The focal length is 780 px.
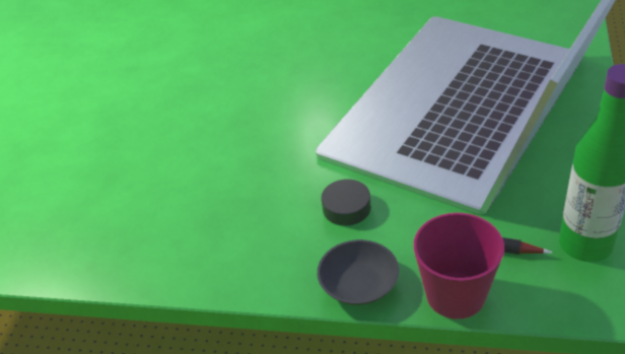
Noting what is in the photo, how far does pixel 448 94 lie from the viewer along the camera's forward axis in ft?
3.490

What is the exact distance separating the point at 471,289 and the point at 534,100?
14.75 inches

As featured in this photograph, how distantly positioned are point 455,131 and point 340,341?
0.933 metres

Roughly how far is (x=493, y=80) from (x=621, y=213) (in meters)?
0.327

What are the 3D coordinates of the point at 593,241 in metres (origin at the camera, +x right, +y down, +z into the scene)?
(0.300, 0.069, 0.826)

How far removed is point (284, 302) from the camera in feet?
2.790

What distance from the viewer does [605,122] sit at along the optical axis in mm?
738

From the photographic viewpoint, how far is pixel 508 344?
0.806m

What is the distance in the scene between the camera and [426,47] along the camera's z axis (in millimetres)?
1151

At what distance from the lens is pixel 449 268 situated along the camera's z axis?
84.9 centimetres

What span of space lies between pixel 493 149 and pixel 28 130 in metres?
0.642

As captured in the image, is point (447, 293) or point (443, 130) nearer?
point (447, 293)

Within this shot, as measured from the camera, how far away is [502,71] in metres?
1.091

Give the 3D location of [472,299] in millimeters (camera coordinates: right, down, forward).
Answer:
(161, 123, 781)

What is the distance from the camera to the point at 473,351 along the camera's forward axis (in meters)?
1.763

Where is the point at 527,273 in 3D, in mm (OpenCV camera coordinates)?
(234, 105, 846)

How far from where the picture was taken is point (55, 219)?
0.980m

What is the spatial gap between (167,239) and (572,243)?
0.465 m

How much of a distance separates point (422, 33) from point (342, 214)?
0.393 meters
